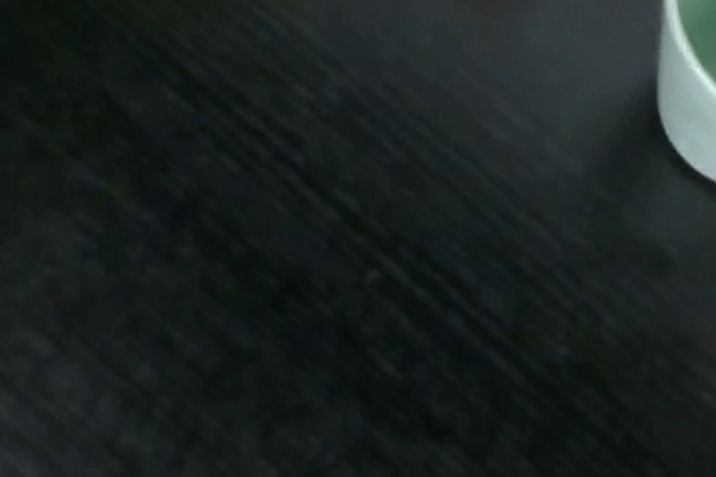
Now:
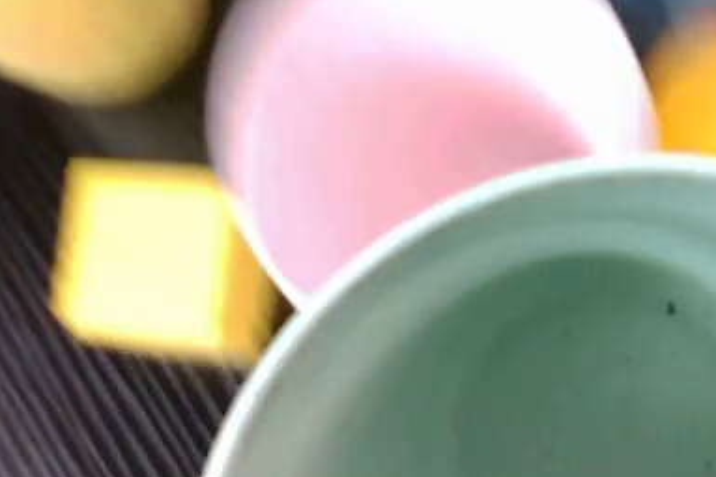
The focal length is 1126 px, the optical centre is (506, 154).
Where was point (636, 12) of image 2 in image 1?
out of view
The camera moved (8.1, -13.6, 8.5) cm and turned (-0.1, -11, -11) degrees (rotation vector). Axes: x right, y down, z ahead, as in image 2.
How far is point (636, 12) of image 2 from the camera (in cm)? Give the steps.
Match in image 1: out of view, so can't triangulate
Depth: about 33.2 cm
